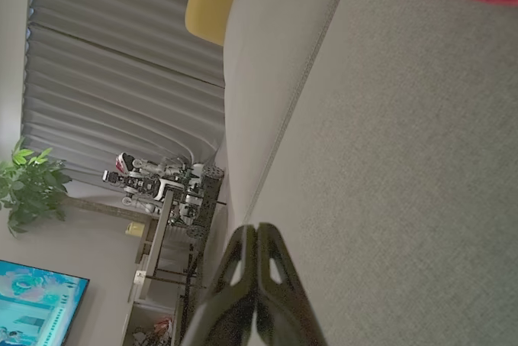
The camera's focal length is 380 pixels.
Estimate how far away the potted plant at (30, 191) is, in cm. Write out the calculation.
Physical size: about 76.5 cm
Endpoints: (15, 146), (40, 221)
Size in pixels = sqrt((40 - 15)^2 + (221 - 146)^2) = 79 px
Depth = focal length * physical size / size in pixels = 380 * 76.5 / 79 = 368.0 cm
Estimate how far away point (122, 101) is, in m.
4.004
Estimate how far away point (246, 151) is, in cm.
80.7
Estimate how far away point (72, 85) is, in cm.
389.4
